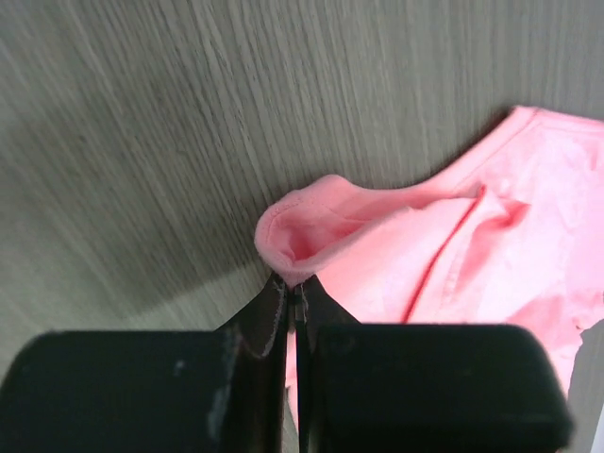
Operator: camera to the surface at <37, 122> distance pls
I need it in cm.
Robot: 10.3cm or so.
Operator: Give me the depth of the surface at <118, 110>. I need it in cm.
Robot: Close to 11.2cm.
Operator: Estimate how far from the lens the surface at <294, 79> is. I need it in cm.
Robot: I'd say 13.8cm.
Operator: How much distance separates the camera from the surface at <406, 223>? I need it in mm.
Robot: 184mm.
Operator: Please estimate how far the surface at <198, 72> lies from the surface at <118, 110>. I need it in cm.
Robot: The distance is about 2.8cm.
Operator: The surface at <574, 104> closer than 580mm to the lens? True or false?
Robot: true
